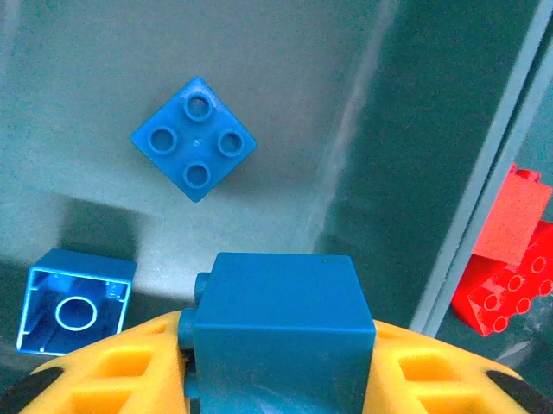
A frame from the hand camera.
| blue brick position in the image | (276, 328) |
